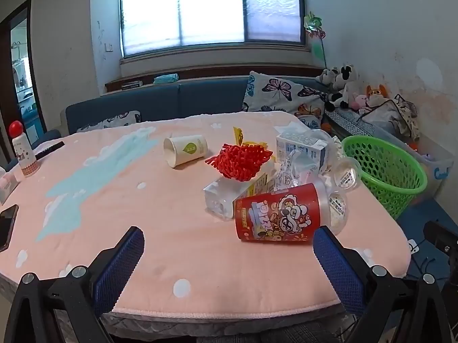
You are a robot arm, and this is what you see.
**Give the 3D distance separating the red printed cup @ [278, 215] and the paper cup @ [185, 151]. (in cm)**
26.1 centimeters

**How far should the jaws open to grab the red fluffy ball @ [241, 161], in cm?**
6.5 centimeters

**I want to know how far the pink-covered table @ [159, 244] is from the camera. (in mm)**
274 millimeters

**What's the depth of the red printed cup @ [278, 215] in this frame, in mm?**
236 millimeters

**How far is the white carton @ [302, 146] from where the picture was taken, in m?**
0.384 meters

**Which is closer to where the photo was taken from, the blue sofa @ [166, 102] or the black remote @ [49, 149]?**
the black remote

